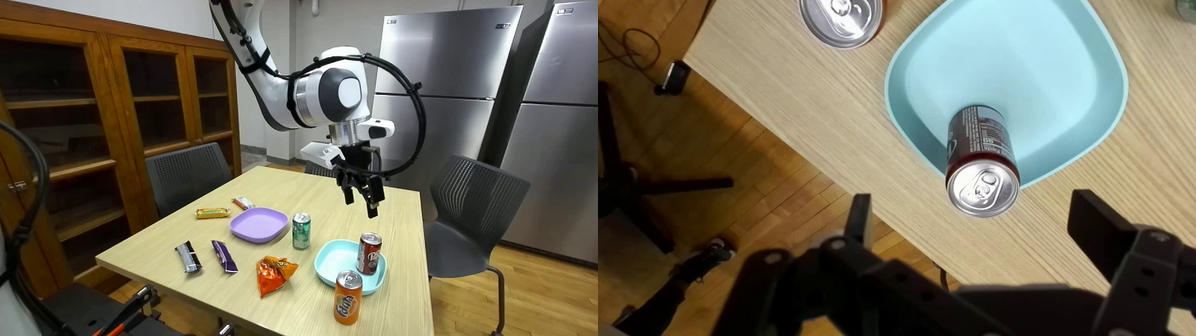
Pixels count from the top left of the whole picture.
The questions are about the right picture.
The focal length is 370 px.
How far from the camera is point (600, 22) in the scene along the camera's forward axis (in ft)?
3.85

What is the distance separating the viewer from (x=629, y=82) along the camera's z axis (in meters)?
1.25

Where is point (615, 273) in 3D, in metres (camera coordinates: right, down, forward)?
(-1.304, 0.490, 1.723)

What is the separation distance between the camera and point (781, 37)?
1.138 ft

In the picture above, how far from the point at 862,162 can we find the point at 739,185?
43.99 inches

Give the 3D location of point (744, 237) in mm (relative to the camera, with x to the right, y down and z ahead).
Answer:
(-613, 278, 1493)

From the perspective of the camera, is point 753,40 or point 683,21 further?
point 683,21

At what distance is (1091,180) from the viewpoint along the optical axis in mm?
375

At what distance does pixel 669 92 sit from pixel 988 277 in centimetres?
122.1

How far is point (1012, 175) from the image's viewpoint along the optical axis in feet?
0.86

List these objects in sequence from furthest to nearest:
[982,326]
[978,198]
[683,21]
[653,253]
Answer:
[653,253] → [683,21] → [978,198] → [982,326]

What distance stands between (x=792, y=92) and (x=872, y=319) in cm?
31.2

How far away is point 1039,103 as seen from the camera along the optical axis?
13.43 inches

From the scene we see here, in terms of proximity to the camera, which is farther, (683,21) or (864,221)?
(683,21)

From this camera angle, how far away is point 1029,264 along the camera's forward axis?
17.27 inches

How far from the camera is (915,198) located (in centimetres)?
41.2

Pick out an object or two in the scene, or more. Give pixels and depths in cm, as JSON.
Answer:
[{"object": "blue plate", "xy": [1019, 54], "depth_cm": 32.2}]

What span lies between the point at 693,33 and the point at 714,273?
101.6 cm
